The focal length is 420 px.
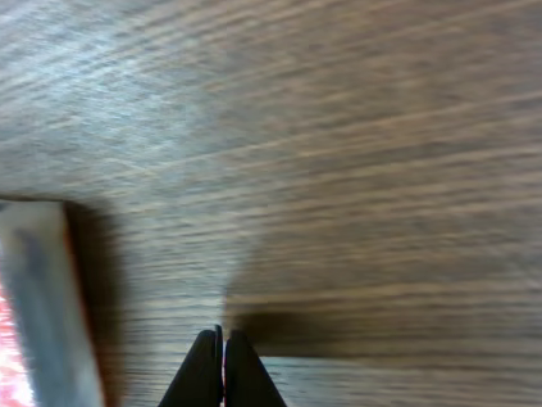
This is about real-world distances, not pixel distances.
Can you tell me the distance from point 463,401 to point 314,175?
0.184 ft

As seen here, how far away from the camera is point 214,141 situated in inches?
3.39

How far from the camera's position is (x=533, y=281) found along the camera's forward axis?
0.080 metres

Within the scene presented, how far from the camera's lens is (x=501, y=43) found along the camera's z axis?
0.228 feet

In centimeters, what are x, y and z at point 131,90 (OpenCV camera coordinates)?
(-3.0, -2.5, 8.7)

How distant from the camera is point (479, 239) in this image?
0.262ft

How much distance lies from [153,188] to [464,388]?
7.8 cm

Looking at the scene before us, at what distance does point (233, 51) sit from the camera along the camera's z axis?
3.13 inches

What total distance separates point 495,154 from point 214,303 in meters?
0.065

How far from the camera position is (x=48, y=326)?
0.092 m

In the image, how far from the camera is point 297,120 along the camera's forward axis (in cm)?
8.1

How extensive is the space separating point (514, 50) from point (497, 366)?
0.193 ft

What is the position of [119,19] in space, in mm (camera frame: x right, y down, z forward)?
(-31, -38, 83)

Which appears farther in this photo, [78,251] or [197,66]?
[78,251]

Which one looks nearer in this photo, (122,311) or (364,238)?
(364,238)

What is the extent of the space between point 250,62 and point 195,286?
53 millimetres

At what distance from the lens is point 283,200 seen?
8.6 cm

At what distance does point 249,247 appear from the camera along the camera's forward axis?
0.092 metres

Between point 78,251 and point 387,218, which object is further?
point 78,251

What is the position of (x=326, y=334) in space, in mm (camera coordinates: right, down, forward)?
(12, 29, 94)

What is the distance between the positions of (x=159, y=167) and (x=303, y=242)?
35 millimetres
